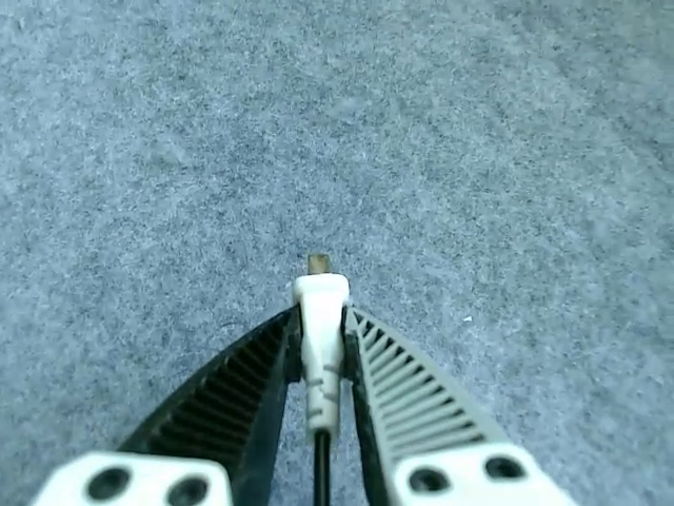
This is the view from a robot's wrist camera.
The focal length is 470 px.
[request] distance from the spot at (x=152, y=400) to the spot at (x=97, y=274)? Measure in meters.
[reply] 0.052 meters
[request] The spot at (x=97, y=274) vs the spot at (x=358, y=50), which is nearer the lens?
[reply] The spot at (x=97, y=274)
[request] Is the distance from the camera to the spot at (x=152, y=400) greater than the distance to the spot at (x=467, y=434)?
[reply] Yep
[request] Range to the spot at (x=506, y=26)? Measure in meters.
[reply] 0.213 meters
